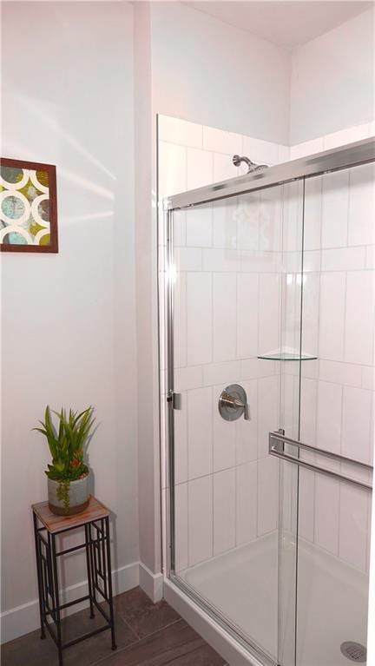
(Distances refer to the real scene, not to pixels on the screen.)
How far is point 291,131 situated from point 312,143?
0.17 metres

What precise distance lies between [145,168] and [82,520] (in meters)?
1.36

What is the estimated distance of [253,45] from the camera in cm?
220

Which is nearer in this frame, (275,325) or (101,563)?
(275,325)

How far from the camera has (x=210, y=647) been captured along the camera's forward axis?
180cm

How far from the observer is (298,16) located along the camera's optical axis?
2.03m

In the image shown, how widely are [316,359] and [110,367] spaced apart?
0.88 meters

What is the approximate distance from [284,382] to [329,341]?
0.66ft

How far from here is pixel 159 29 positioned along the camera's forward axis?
6.17 feet

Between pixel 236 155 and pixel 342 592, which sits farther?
pixel 236 155

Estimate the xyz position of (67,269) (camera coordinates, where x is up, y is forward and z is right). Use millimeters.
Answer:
(245, 1879, -464)

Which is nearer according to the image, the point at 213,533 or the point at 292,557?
the point at 292,557

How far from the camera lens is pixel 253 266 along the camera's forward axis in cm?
171

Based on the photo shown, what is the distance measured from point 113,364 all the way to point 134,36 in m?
1.33

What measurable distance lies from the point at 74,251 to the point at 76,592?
1378 mm

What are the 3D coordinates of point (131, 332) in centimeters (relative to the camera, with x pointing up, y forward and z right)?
(0, 207, -24)

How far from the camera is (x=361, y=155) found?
1253mm

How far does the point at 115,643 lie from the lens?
1.81m

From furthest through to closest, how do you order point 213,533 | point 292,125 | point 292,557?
1. point 292,125
2. point 213,533
3. point 292,557

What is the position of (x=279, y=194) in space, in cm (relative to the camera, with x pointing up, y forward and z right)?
(44, 155, 30)

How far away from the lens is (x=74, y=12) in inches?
71.2

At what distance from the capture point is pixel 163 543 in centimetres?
207

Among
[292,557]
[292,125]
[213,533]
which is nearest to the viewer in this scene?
[292,557]
